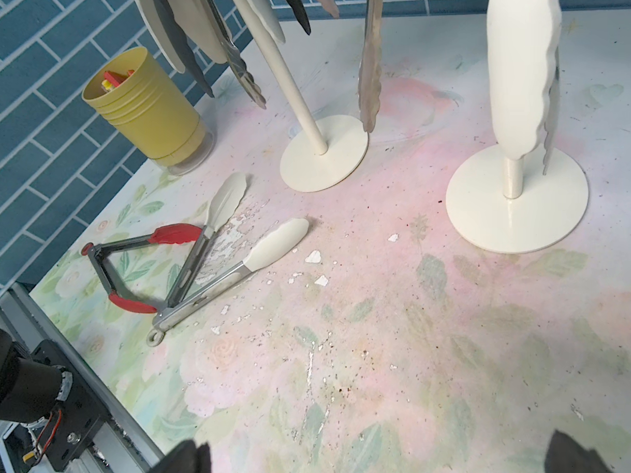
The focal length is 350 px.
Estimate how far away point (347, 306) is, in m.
0.379
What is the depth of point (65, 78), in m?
0.604
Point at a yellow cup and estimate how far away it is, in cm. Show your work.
Location: (147, 107)
Opposite edges: (124, 134), (174, 83)
Size in the image = √((174 − 124)² + (134 − 83)²) = 71 px
True size ≈ 10.7 cm
Distance from the camera = focal length × true size ÷ size in the image = 350 × 10.7 ÷ 71 = 52.7 cm
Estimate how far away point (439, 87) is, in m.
0.501
